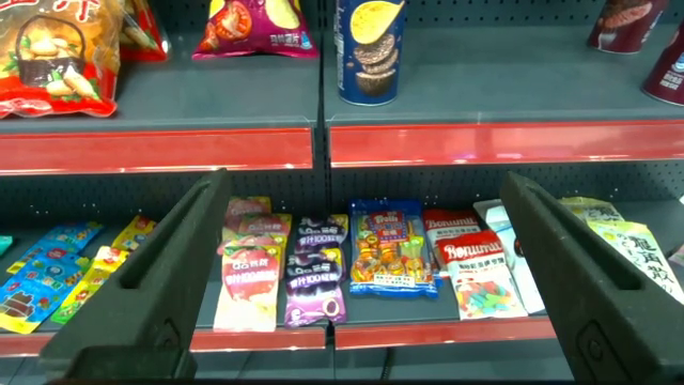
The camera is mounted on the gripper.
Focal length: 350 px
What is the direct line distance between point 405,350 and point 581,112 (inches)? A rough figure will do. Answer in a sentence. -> Between point 405,350 and point 581,112, the distance is 32 in.
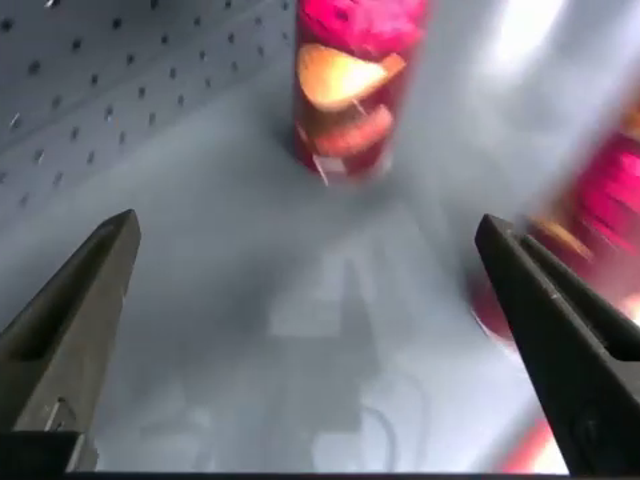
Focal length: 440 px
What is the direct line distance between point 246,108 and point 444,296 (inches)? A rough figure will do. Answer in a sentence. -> Between point 246,108 and point 444,296, the distance is 8 in.
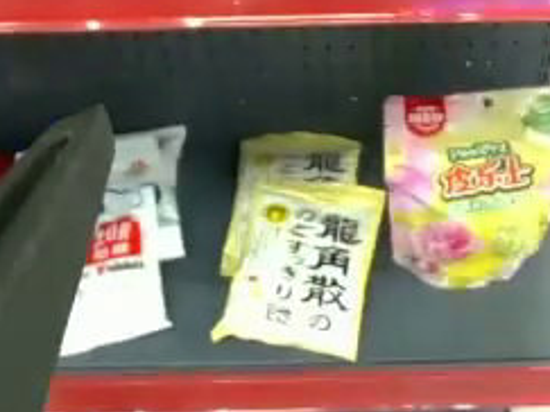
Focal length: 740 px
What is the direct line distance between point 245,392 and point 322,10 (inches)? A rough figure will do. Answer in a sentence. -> Between point 245,392 and point 322,10, the distance is 17 in.
